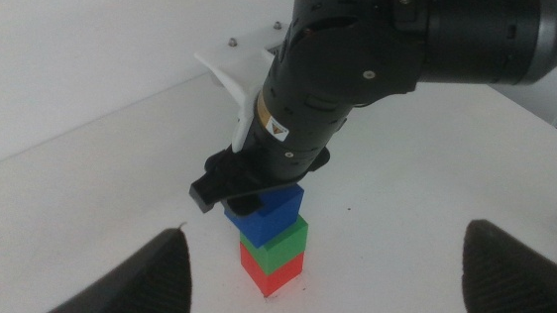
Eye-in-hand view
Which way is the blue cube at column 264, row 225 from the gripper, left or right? Left.
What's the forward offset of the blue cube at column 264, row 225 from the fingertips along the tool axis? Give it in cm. 24.1 cm.
